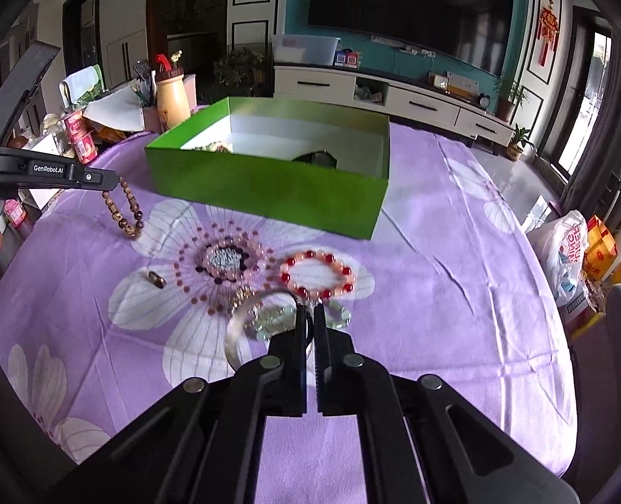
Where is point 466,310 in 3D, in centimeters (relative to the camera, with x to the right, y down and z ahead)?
(14.9, 5.7, 20.2)

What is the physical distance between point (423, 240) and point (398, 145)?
256 millimetres

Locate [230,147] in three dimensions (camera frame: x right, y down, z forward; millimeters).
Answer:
(-111, -143, 312)

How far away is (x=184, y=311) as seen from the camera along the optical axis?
0.186 m

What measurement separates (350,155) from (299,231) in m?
0.187

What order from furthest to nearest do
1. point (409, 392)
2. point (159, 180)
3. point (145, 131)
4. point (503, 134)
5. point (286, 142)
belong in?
point (503, 134) → point (145, 131) → point (286, 142) → point (159, 180) → point (409, 392)

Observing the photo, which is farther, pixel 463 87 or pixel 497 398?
pixel 463 87

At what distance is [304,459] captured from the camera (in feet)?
0.396

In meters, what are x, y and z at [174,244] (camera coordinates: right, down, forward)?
(-0.140, -0.007, 0.230)

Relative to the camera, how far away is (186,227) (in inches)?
9.74

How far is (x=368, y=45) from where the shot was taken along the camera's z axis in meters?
1.441

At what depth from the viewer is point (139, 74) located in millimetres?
406

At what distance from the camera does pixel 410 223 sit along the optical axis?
27.6 centimetres

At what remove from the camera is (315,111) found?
34.7 centimetres

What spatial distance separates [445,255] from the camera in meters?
0.247

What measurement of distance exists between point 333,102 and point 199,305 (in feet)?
6.073

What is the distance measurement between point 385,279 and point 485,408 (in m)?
0.155

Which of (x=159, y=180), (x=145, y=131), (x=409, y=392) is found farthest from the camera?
(x=145, y=131)

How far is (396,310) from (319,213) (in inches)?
4.55

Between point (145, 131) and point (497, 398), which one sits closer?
point (497, 398)

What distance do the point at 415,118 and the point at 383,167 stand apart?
176.8 cm

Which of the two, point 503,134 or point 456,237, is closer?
point 456,237

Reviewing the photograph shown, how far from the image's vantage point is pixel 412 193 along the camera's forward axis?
318 millimetres
